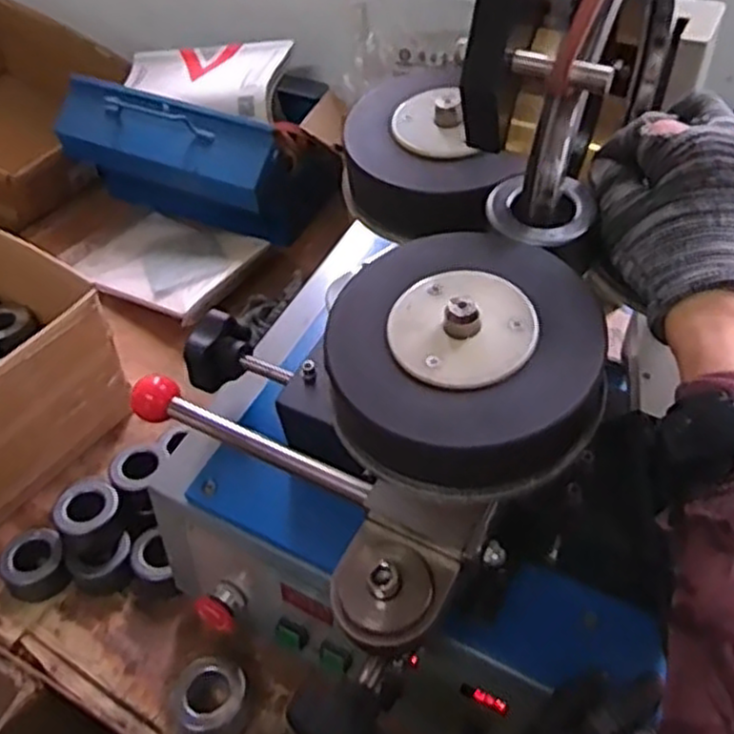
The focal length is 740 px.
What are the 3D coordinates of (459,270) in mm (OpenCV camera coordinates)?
(47, -49, 375)

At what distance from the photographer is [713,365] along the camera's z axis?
0.997ft

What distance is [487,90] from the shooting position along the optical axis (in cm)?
36.9

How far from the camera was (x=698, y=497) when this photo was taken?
0.942ft

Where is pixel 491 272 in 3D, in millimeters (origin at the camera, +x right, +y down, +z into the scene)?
(63, -48, 374)

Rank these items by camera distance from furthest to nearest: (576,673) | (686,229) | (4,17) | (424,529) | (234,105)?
(4,17)
(234,105)
(576,673)
(424,529)
(686,229)

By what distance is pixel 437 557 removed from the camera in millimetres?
402

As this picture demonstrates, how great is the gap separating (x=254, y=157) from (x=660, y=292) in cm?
73.9

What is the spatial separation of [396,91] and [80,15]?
1099 millimetres

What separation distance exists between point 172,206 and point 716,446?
3.263 ft

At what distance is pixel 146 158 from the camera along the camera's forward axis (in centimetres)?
101.3

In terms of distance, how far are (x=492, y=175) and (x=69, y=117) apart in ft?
2.741

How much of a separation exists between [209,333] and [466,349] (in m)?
0.285

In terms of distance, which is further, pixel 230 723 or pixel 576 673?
pixel 230 723

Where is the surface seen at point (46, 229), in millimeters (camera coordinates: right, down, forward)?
(-491, -211, 1137)

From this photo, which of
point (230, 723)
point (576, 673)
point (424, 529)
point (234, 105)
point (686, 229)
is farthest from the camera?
point (234, 105)

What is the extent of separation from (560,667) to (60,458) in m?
0.563

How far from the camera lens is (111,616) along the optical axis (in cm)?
69.9

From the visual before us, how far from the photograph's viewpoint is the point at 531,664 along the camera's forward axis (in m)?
0.478

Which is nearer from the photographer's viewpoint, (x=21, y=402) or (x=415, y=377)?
(x=415, y=377)

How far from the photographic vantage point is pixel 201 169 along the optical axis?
991 mm

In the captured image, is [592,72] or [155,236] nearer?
[592,72]

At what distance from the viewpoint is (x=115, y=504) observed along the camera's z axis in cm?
70.9
